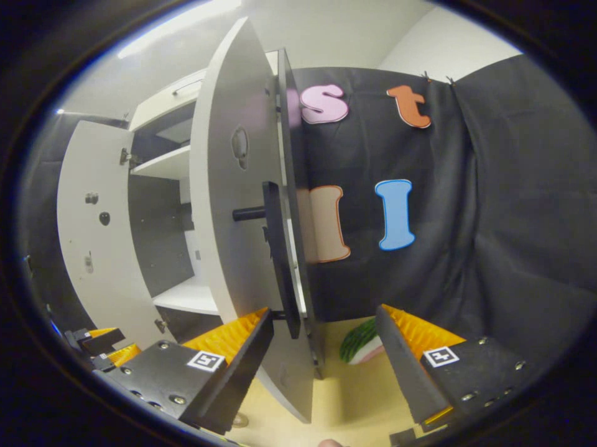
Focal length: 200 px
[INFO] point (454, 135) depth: 571 mm
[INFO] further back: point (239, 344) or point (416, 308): Point (416, 308)
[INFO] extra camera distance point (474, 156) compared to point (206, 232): 446 mm
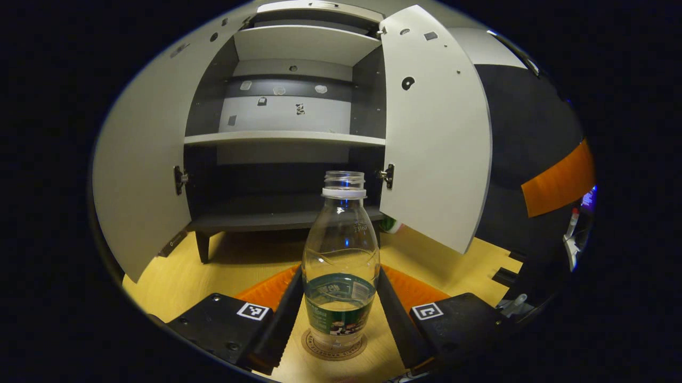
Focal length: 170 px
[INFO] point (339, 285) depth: 103 mm
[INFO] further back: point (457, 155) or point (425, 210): Point (425, 210)
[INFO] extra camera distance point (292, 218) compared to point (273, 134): 84 mm
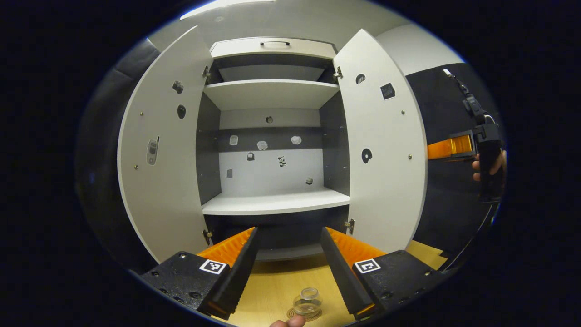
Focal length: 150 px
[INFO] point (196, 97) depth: 308 mm
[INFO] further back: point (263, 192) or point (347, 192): Point (263, 192)
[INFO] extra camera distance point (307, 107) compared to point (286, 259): 271 mm
